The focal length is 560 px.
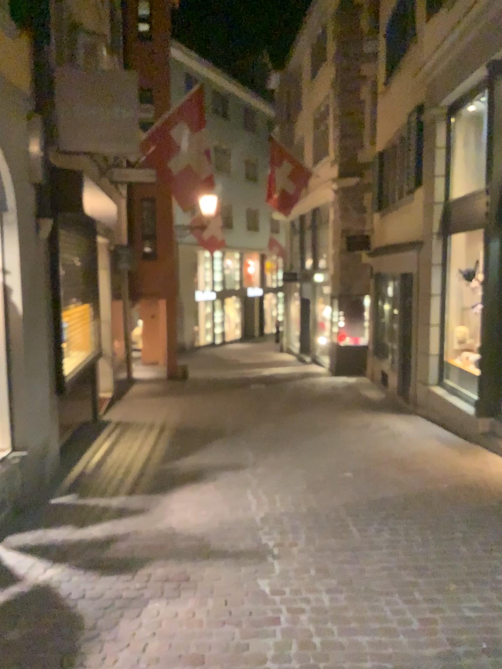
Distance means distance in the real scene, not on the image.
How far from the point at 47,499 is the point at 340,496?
2.48 m

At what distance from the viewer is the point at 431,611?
3031 millimetres

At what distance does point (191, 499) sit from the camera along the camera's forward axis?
15.8 feet

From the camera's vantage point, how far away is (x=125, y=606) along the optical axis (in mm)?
3070

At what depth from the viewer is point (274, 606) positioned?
3066mm

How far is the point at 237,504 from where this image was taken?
4.70 metres

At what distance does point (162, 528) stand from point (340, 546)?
130 centimetres

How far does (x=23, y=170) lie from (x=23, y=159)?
10cm

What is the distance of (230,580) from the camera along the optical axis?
11.1ft

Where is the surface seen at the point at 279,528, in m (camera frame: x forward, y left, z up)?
(4.20, -0.22, -1.49)

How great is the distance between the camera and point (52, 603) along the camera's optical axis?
10.1 ft

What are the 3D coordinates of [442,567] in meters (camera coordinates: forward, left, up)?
(3.54, -1.20, -1.51)

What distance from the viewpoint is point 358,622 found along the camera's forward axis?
292 centimetres

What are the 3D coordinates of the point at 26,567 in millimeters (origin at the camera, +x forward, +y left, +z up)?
(3506, 1389, -1490)

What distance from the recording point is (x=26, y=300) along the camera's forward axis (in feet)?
15.8
